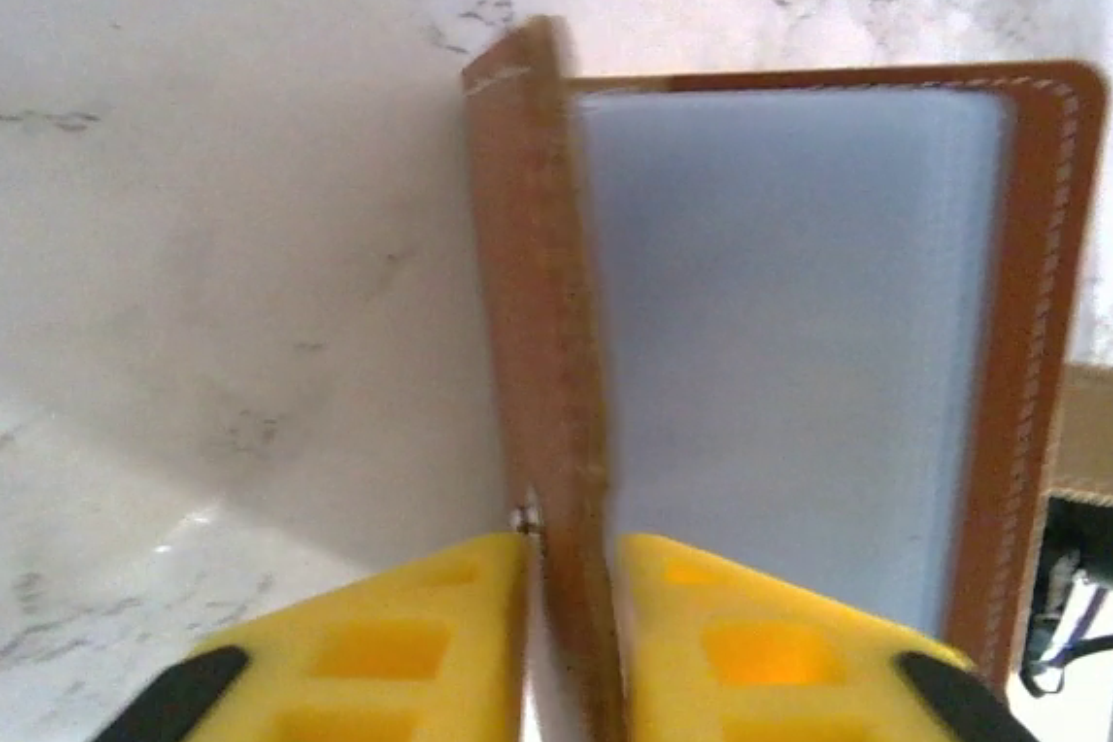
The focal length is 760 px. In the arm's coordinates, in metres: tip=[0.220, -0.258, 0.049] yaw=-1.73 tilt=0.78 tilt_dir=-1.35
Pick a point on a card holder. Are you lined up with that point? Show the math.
Card holder: at (952, 169)
Spot straight below the gripper: (410, 473)
Offset right in the image: about 0.046 m
Offset up in the image: about 0.049 m
Image right, in the arm's axes = (cos(yaw), sin(yaw)) = (cos(-1.73), sin(-1.73)) = (-0.159, -0.987)
Image up, in the arm's axes = (-sin(yaw), cos(yaw)) = (0.987, -0.159)
Move = offset right * image right + offset up * image up = 0.046 * (-0.159, -0.987) + 0.049 * (0.987, -0.159) = (0.041, -0.053) m
Goal = tip + move = (0.220, -0.258) + (0.041, -0.053) = (0.261, -0.311) m
Length of the move = sqrt(0.041^2 + (-0.053)^2) = 0.067 m
Lined up (within 0.02 m)? 0.067 >= 0.02, so no
